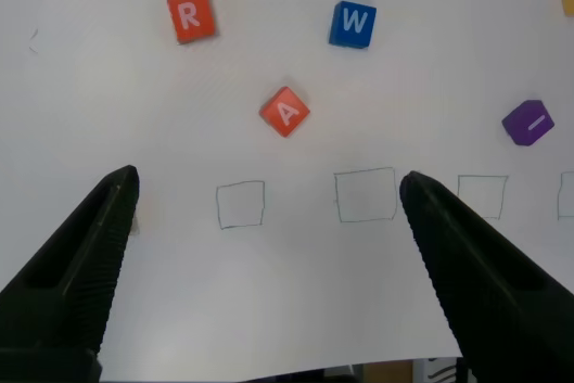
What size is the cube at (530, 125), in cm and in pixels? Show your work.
Actual size ≈ 3.4 cm
Opposite edges: (516, 108), (540, 137)
Size in pixels = √((540 − 516)² + (137 − 108)²) = 38 px
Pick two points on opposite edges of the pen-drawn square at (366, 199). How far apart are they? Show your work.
Actual size ≈ 4.8 cm
Opposite edges: (364, 171), (369, 220)
Size in pixels = √((369 − 364)² + (220 − 171)²) = 49 px
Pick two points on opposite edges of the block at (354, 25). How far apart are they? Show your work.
Actual size ≈ 3.3 cm
Opposite edges: (332, 21), (372, 29)
Size in pixels = √((372 − 332)² + (29 − 21)²) = 41 px
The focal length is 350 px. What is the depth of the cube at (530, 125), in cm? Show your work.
Depth = focal length × actual size / size in pixels = 350 × 3.4 / 38 = 31.3 cm
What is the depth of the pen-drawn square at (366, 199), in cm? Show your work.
Depth = focal length × actual size / size in pixels = 350 × 4.8 / 49 = 34.3 cm
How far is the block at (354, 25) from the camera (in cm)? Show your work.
Depth = focal length × actual size / size in pixels = 350 × 3.3 / 41 = 28.2 cm
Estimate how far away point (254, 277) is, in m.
0.331
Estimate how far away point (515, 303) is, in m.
0.071
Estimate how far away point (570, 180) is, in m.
0.346
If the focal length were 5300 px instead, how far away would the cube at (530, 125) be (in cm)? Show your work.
Depth = focal length × actual size / size in pixels = 5300 × 3.4 / 38 = 474.2 cm
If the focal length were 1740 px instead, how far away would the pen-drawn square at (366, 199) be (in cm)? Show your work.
Depth = focal length × actual size / size in pixels = 1740 × 4.8 / 49 = 170.4 cm
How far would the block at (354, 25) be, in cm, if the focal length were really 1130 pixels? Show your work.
Depth = focal length × actual size / size in pixels = 1130 × 3.3 / 41 = 91.0 cm
